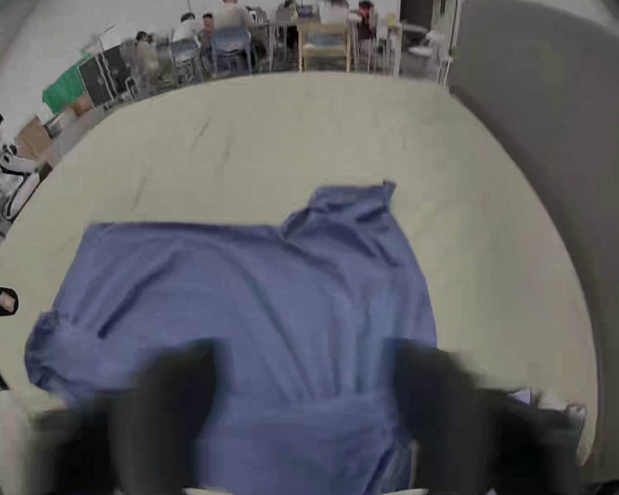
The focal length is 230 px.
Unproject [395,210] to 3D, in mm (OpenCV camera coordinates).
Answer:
(164, -70, 421)

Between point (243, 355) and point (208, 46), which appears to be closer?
point (243, 355)

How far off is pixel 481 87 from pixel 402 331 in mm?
822

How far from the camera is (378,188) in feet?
1.452

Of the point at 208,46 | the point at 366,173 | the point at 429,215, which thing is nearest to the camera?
the point at 429,215

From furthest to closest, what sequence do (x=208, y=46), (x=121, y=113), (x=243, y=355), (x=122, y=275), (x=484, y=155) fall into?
(x=208, y=46) → (x=121, y=113) → (x=484, y=155) → (x=122, y=275) → (x=243, y=355)

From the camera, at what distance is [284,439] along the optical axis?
0.689ft

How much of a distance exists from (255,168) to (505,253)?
1.844 feet

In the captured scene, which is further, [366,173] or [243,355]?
[366,173]

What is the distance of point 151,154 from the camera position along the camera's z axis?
0.573 meters

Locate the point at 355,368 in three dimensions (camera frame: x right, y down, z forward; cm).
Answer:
(5.8, 15.1, 26.2)

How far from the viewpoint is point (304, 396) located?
0.242 m

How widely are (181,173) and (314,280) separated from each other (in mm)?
428

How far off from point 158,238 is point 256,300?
0.237 metres

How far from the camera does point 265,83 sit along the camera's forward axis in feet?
3.145

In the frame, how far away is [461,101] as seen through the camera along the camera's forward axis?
2.145ft

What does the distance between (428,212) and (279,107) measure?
2.052ft

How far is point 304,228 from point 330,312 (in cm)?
15.0

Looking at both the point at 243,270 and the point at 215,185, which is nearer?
the point at 243,270

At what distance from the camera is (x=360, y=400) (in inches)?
9.37

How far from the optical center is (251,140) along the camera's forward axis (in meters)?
0.578

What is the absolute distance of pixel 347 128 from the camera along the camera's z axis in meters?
0.615

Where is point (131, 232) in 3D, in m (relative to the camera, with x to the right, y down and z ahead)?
(-0.364, -0.029, 0.388)
